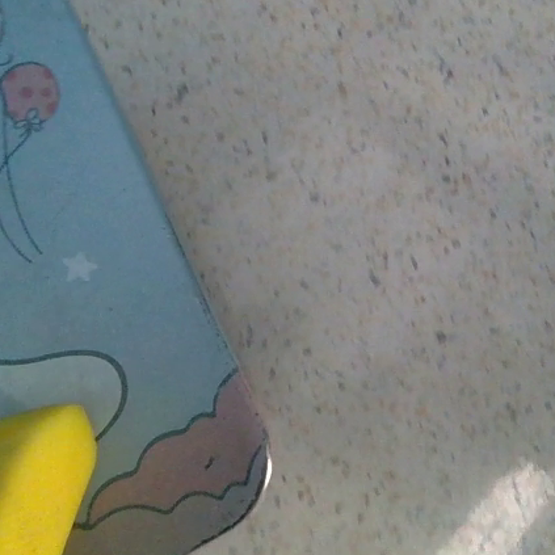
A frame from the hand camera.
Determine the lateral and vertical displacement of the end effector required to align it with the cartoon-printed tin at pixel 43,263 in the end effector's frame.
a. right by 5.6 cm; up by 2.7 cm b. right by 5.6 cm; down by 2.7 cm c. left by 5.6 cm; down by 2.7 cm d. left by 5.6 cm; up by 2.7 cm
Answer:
d.
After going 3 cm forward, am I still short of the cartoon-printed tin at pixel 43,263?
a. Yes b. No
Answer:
b.
